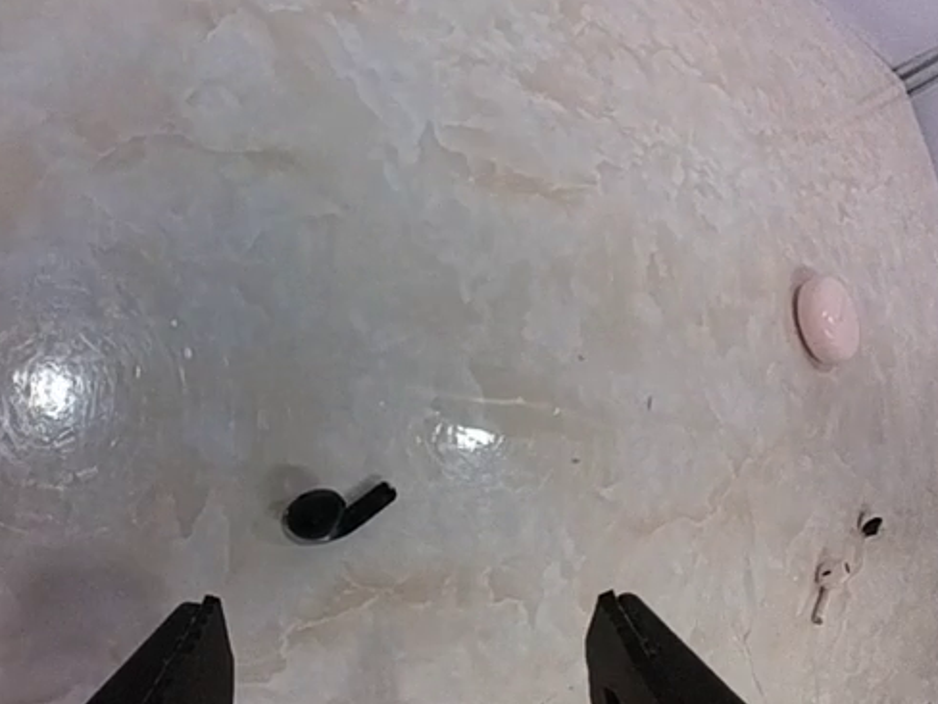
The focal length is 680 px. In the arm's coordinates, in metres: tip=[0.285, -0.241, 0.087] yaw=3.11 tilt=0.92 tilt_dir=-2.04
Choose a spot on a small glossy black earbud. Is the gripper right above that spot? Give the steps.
Small glossy black earbud: pixel (318, 516)
Going straight down, the gripper lands at: (257, 593)
Gap right in the picture ≈ 0.014 m
Gap up in the picture ≈ 0.020 m
Picture right, in the arm's axes = (cos(yaw), sin(yaw)) = (cos(3.11), sin(3.11)) = (-1.000, 0.032)
Picture up, in the arm's axes = (-sin(yaw), cos(yaw)) = (-0.032, -1.000)
Move = gap right · picture right + gap up · picture up = 0.014 · (-1.000, 0.032) + 0.020 · (-0.032, -1.000) = (-0.015, -0.020) m
Target = tip + move = (0.285, -0.241) + (-0.015, -0.020) = (0.270, -0.261) m
Length of the move = √((-0.015)² + (-0.020)²) = 0.025 m
Lined up (within 0.02 m)? 0.025 ≥ 0.02, so no
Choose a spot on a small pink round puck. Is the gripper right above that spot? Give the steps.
Small pink round puck: pixel (827, 316)
Going straight down, the gripper lands at: (257, 593)
Gap right in the picture ≈ 0.283 m
Gap up in the picture ≈ 0.105 m
Picture right, in the arm's axes = (cos(yaw), sin(yaw)) = (cos(3.11), sin(3.11)) = (-1.000, 0.032)
Picture up, in the arm's axes = (-sin(yaw), cos(yaw)) = (-0.032, -1.000)
Move = gap right · picture right + gap up · picture up = 0.283 · (-1.000, 0.032) + 0.105 · (-0.032, -1.000) = (-0.286, -0.096) m
Target = tip + move = (0.285, -0.241) + (-0.286, -0.096) = (-0.001, -0.337) m
Length of the move = √((-0.286)² + (-0.096)²) = 0.302 m
Lined up (within 0.02 m)? 0.302 ≥ 0.02, so no
